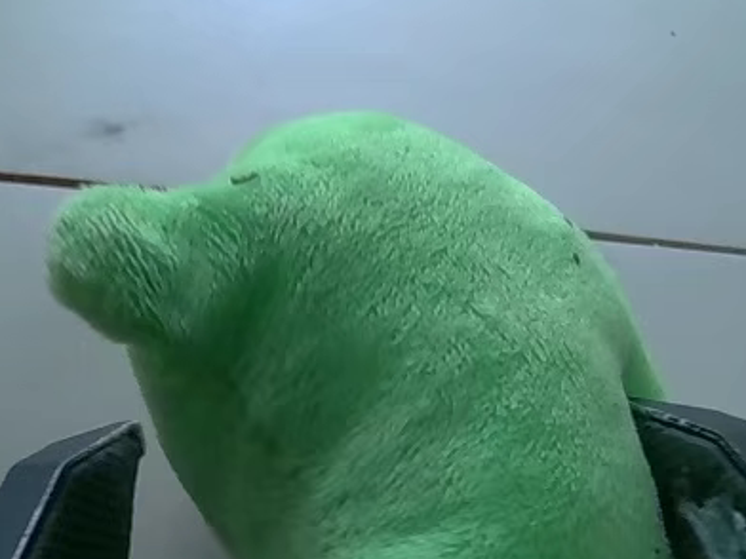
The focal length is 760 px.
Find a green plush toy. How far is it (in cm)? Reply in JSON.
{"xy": [438, 468], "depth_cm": 7.7}
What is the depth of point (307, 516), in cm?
8.7
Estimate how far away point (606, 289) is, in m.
0.096
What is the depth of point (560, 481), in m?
0.075
